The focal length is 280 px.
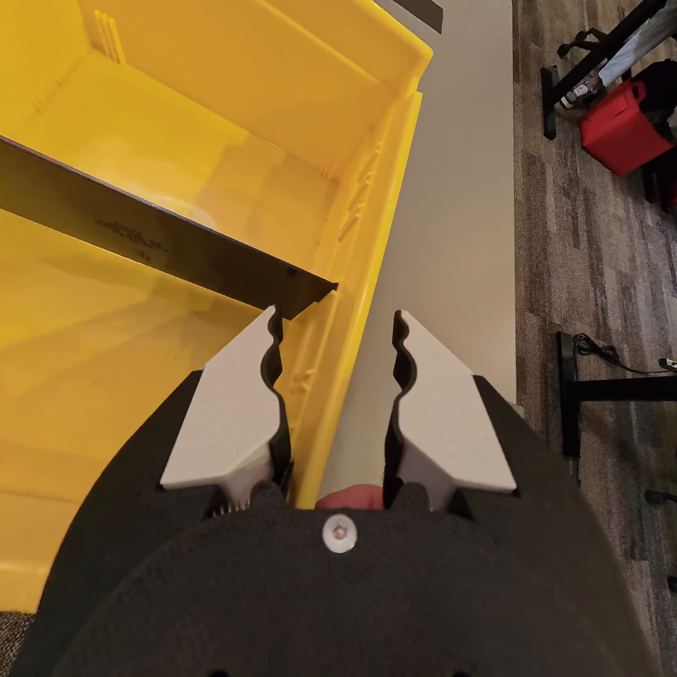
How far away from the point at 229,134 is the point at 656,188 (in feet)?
10.37

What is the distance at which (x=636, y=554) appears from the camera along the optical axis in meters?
1.26

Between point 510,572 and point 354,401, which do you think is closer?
point 510,572

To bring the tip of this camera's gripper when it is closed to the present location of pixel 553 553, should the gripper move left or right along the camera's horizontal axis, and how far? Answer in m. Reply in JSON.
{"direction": "right", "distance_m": 0.038}

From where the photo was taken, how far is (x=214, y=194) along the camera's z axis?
0.20m

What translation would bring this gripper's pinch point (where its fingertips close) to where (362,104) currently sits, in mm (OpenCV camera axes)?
(15, -139, 33)

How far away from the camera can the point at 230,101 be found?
0.662ft

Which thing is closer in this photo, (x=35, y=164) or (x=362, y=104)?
(x=35, y=164)

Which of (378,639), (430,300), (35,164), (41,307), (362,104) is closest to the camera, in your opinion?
(378,639)

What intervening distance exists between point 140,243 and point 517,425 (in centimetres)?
18.4

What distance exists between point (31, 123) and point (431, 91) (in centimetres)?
35.5

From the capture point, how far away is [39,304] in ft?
0.50

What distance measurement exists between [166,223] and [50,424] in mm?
119

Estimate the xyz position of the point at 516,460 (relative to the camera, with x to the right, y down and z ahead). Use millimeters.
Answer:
(42, 28, 66)

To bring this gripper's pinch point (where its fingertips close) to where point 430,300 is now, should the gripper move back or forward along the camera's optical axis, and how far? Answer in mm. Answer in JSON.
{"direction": "forward", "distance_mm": 101}

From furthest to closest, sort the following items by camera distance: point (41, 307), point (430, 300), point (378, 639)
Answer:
point (430, 300) > point (41, 307) > point (378, 639)

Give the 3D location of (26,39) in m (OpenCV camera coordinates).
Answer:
(-0.169, -0.162, 0.154)

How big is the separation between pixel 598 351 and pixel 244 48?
6.123 ft

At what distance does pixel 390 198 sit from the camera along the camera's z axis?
13.6cm

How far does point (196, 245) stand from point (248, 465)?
115 millimetres

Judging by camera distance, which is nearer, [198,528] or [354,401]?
[198,528]

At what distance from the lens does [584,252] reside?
1.61 meters

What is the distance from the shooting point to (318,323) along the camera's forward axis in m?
0.15

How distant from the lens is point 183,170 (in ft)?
0.64

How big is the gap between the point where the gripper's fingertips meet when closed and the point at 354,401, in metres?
0.08

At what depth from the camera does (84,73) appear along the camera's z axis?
0.18 m

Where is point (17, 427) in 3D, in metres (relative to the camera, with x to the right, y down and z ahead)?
(-0.158, 0.044, 0.140)
